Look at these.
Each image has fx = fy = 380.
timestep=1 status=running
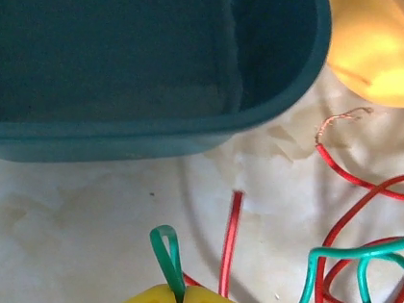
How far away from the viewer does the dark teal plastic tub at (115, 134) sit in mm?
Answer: About 113 millimeters.
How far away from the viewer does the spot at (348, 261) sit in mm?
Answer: About 180 millimeters.
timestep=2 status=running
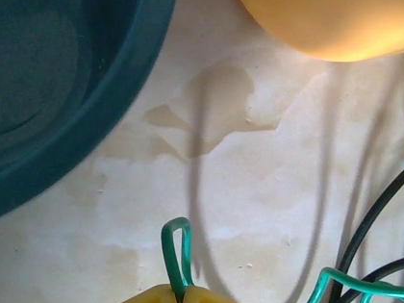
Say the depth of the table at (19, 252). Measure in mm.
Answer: About 110 millimeters.
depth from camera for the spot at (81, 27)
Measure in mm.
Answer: About 117 millimeters.
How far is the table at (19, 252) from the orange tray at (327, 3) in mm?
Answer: About 111 millimeters.
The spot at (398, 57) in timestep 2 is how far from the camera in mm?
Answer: About 152 millimeters.
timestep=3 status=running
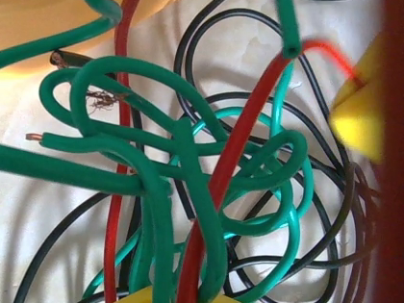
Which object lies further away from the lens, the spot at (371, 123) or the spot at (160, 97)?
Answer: The spot at (160, 97).
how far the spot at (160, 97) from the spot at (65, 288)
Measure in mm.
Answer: About 88 millimeters.
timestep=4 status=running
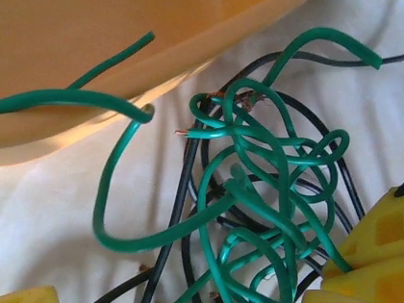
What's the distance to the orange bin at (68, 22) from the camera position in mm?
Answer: About 148 millimeters.
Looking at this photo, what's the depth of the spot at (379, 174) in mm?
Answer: About 190 millimeters.
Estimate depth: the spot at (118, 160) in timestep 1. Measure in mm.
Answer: About 176 millimeters.
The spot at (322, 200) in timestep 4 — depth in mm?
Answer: About 156 millimeters.
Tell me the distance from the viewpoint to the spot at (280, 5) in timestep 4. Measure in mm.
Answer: About 105 millimeters.
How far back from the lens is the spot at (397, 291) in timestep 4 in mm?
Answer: About 99 millimeters.
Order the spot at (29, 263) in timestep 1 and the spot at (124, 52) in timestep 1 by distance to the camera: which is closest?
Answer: The spot at (29, 263) in timestep 1.
